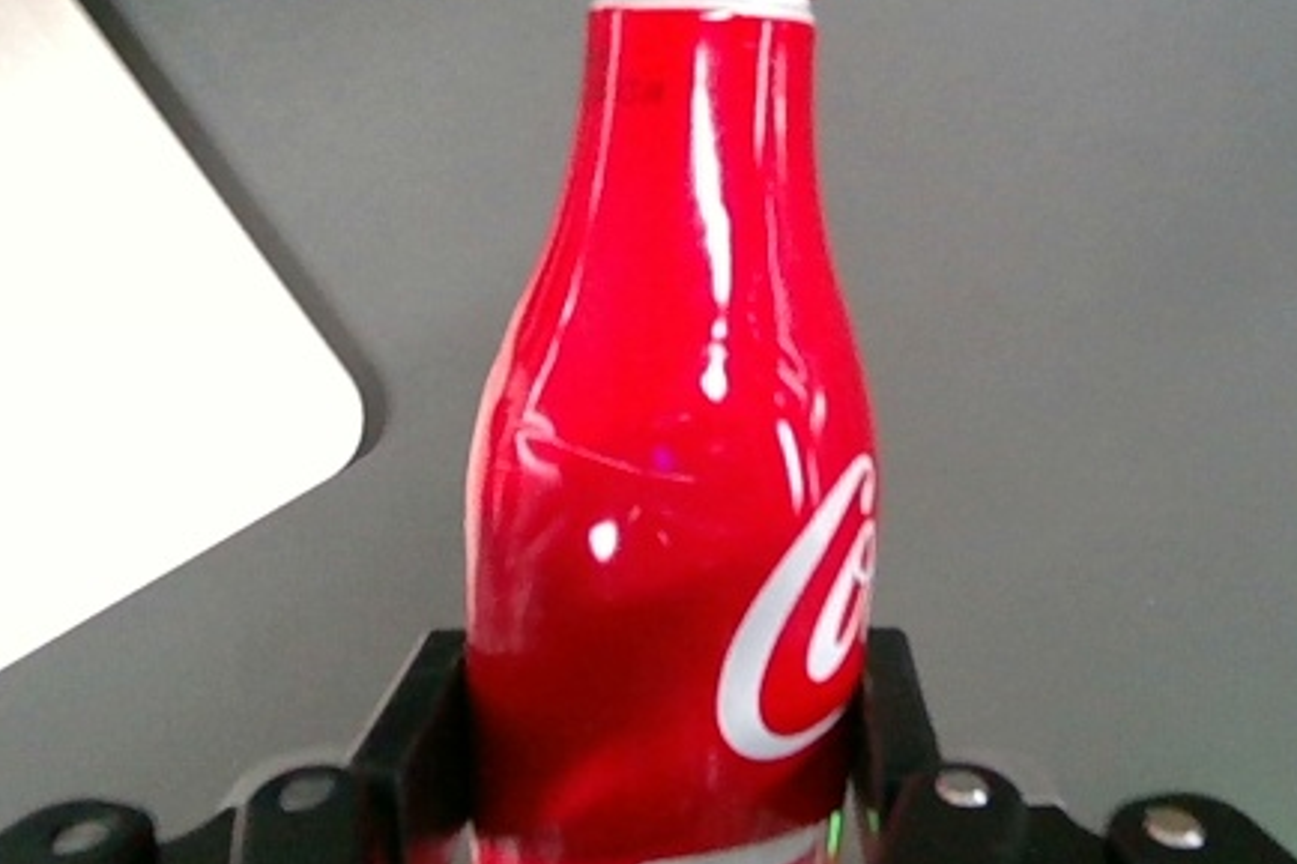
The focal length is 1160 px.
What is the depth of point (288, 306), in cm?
50.7
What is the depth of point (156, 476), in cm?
52.3
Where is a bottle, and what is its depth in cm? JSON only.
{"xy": [670, 461], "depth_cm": 11.8}
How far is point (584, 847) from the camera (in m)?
0.12
